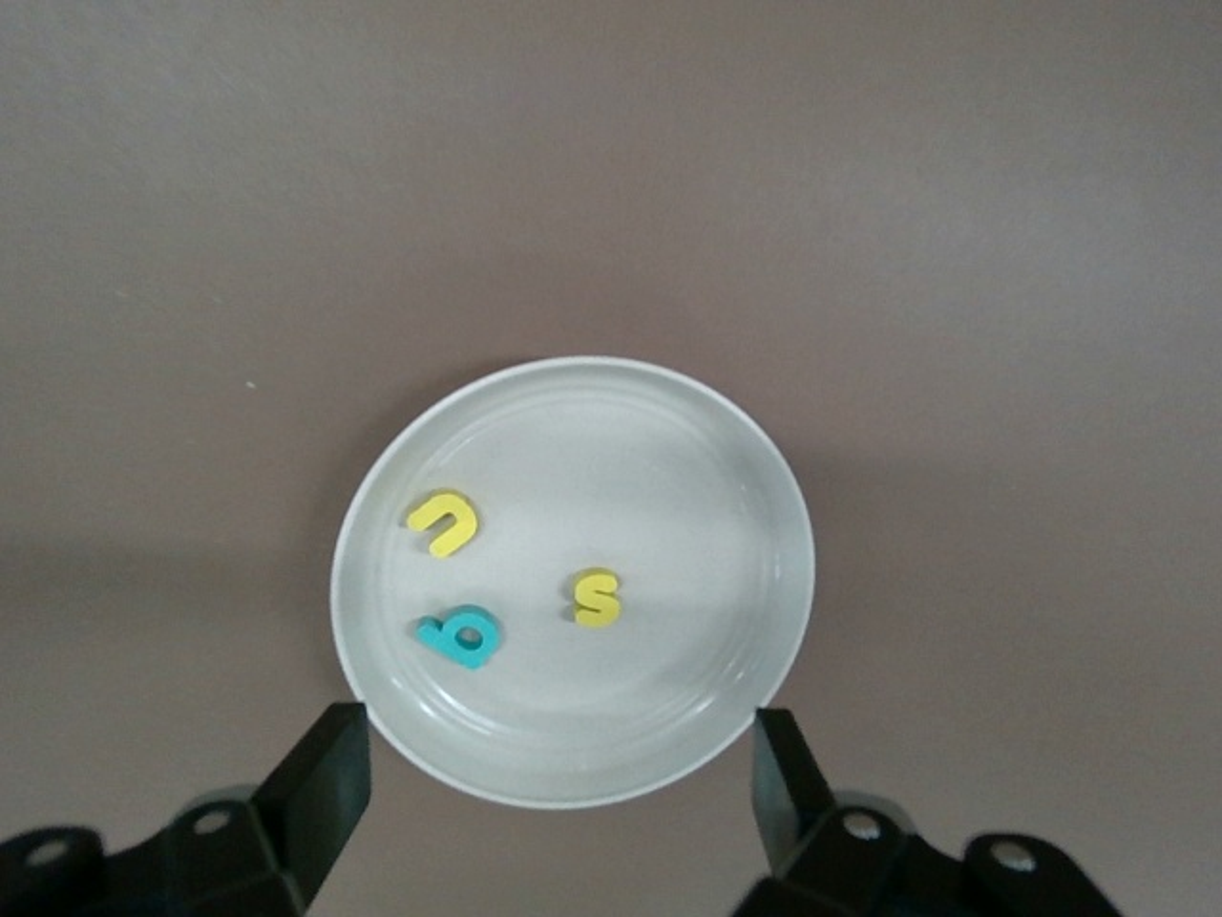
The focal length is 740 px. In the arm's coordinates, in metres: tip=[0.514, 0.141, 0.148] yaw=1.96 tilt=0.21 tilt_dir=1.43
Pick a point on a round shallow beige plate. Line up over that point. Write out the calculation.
Round shallow beige plate: pixel (575, 767)
Spot straight below the gripper: (520, 525)
Error right in the image ≈ 0.019 m
Error up in the image ≈ -0.116 m
Image right, in the arm's axes = (cos(yaw), sin(yaw)) = (cos(1.96), sin(1.96)) = (-0.379, 0.925)
Image up, in the arm's axes = (-sin(yaw), cos(yaw)) = (-0.925, -0.379)
Move = error right × image right + error up × image up = 0.019 × (-0.379, 0.925) + (-0.116) × (-0.925, -0.379) = (0.100, 0.062) m
Goal = tip + move = (0.514, 0.141) + (0.100, 0.062) = (0.614, 0.203) m
Distance to move = √(0.100² + 0.062²) = 0.118 m
Lined up to begin with (within 0.02 m)? 0.118 ≥ 0.02, so no
